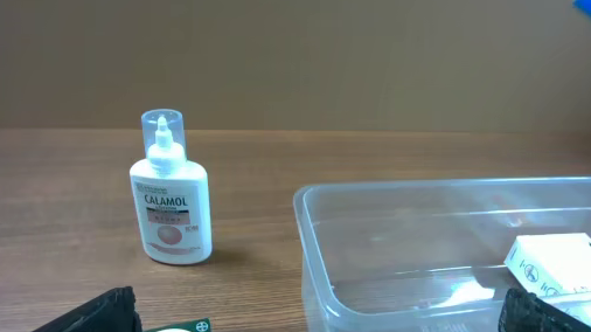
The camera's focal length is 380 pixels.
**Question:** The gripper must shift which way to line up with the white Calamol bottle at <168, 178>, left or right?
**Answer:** Left.

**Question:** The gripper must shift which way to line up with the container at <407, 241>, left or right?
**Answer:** Right.

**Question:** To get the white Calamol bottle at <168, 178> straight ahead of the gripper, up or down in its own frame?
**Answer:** Down.

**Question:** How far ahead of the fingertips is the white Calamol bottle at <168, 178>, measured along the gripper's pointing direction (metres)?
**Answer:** 0.191 m.

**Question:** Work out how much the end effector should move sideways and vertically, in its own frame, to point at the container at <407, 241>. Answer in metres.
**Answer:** Right 0.078 m, then down 0.132 m.

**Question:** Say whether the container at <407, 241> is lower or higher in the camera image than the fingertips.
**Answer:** Higher.

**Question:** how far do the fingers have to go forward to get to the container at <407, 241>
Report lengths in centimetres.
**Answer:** 20.8 cm.

